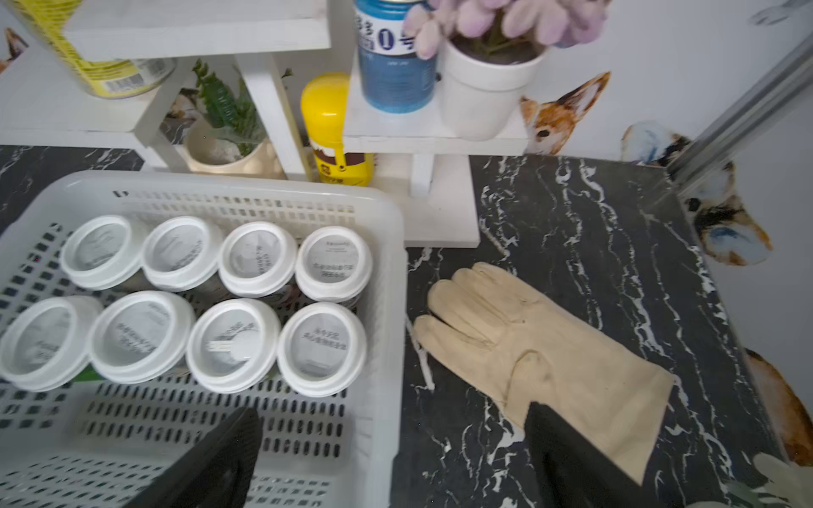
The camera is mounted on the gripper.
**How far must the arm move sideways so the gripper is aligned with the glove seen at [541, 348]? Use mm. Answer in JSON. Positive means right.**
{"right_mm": 159}

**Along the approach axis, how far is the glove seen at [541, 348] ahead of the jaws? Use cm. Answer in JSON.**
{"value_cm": 17.4}

